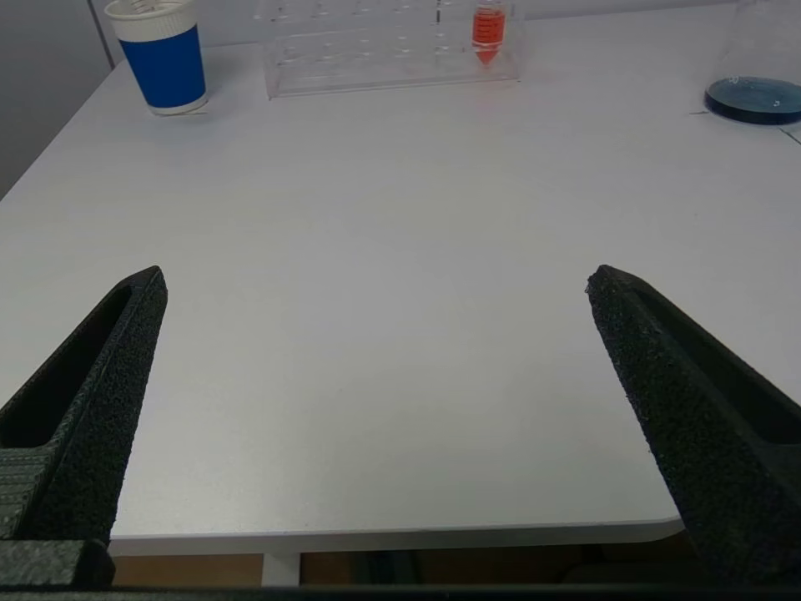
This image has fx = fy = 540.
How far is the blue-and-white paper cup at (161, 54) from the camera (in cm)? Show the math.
True size ≈ 6.5 cm
Opposite edges: (128, 59), (200, 49)
Size in pixels = sqrt((200 - 128)^2 + (59 - 49)^2) = 73 px
Depth = focal length * true size / size in pixels = 540 * 6.5 / 73 = 48.1 cm
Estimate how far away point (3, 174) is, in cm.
82.7
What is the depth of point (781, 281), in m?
0.288
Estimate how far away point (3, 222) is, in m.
0.406
